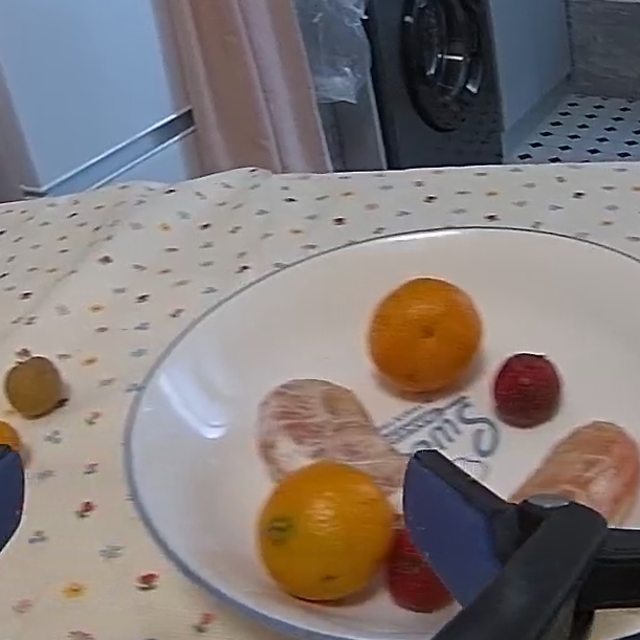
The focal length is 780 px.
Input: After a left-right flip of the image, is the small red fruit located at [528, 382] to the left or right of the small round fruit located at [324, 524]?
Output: left
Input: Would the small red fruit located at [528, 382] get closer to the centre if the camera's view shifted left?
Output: no
